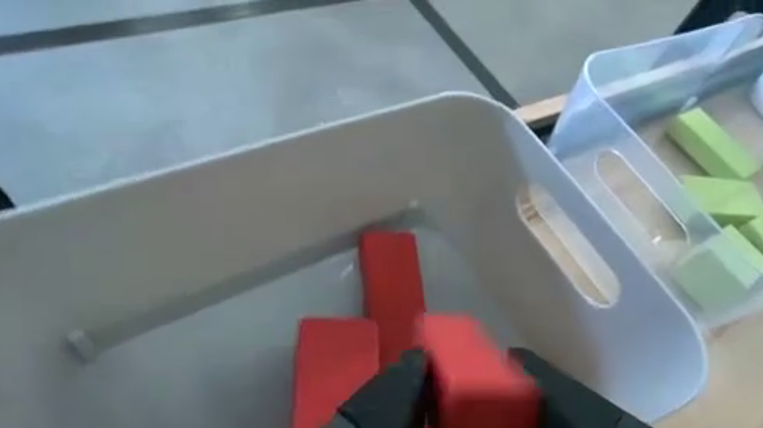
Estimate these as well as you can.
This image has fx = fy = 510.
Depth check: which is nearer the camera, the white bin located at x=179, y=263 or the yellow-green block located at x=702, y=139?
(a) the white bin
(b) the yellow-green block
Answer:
a
